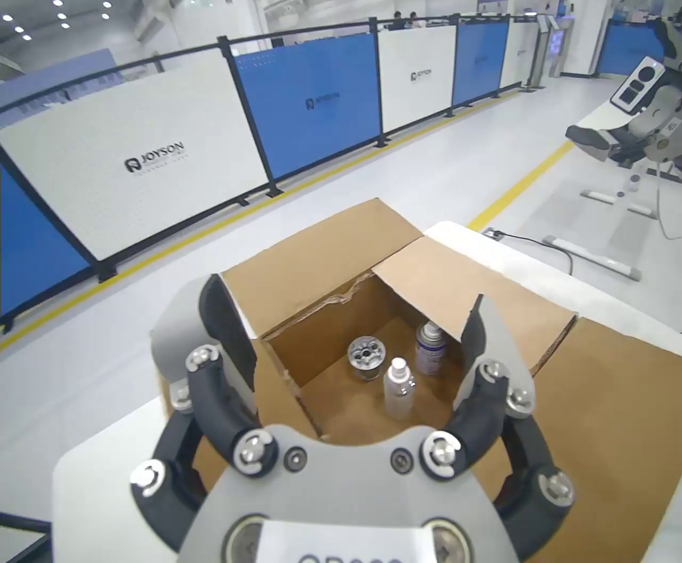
point (292, 349) or point (257, 128) nearer to camera Point (292, 349)
Work out how far point (107, 509) is from point (292, 349). 0.361 m
Give an estimate of the distance between point (576, 463) and point (348, 546). 0.242 m
How far is point (257, 128) located from point (132, 201)? 1.085 m
Given point (132, 201) and point (316, 241), return the one farther from the camera. Point (132, 201)
What distance is point (348, 546) from the camera at? 0.045 m
What's the distance to point (576, 463) from the camera position? 0.180 m
What distance is point (107, 509) from the camera at? 0.332 m
